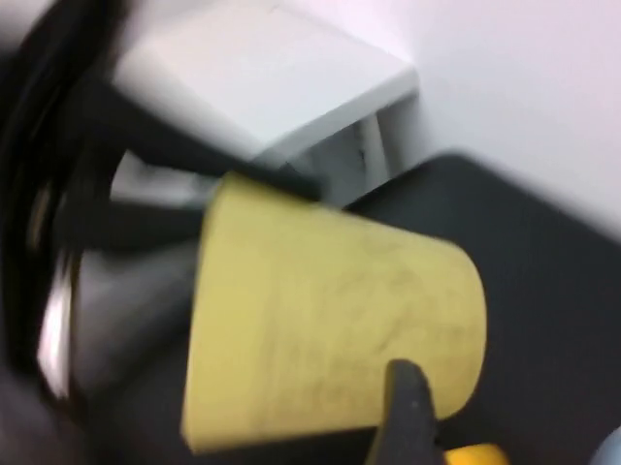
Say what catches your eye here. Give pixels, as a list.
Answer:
- cup (330,330)

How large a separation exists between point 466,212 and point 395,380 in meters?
0.622

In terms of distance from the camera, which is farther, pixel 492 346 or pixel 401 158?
pixel 401 158

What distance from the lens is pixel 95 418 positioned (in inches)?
24.62

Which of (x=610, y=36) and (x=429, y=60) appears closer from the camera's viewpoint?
(x=610, y=36)

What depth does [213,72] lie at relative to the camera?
902mm

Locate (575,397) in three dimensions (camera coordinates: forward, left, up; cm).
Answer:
(49.4, -22.8, -13.3)

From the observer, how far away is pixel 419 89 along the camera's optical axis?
31.38 inches

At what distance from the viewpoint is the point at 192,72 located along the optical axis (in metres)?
0.923

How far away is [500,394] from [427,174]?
334 millimetres

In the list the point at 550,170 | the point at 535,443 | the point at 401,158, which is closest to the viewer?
the point at 535,443

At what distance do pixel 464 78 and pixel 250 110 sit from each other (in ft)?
0.907

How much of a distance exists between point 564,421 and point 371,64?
0.514 metres

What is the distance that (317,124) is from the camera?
0.736 m

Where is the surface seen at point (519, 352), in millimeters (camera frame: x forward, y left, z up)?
(541, -198, -104)

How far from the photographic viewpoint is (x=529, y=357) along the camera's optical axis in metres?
0.534

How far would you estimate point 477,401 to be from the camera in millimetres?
520

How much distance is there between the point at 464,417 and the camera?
51.4 centimetres
